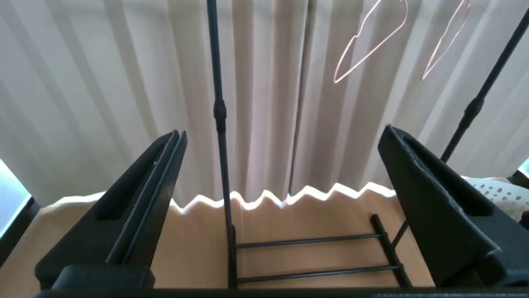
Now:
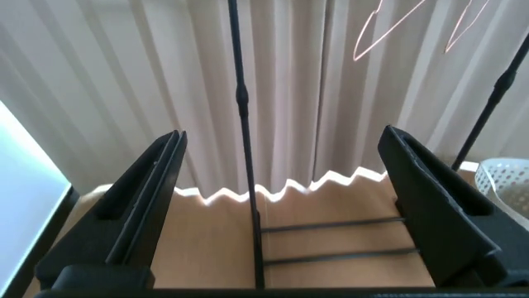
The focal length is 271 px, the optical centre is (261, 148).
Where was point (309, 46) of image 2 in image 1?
[290, 63]
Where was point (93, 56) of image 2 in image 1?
[63, 60]
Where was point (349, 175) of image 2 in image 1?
[326, 191]
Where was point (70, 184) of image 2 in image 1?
[30, 194]
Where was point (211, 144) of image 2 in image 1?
[187, 156]
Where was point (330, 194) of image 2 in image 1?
[306, 209]
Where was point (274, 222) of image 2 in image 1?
[249, 236]
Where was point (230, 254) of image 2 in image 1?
[202, 271]
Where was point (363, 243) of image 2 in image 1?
[338, 260]
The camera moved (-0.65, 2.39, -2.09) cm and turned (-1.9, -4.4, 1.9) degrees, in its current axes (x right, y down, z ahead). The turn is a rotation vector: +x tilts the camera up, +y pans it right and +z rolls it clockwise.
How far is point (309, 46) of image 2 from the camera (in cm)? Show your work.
In image 1: (290, 63)
Lens distortion: small
With the camera's turn undone = (290, 63) rotated by (1.9, 4.4, -1.9) degrees = (309, 51)
Disparity in y = 51 − 46 = 5 px, too small to triangulate
Depth by eye ≈ 101.3 cm
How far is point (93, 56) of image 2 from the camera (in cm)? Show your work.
In image 1: (63, 60)
Lens distortion: small
With the camera's turn undone = (63, 60) rotated by (1.9, 4.4, -1.9) degrees = (89, 61)
Disparity in y = 61 − 56 = 5 px, too small to triangulate
Depth by eye ≈ 102.0 cm
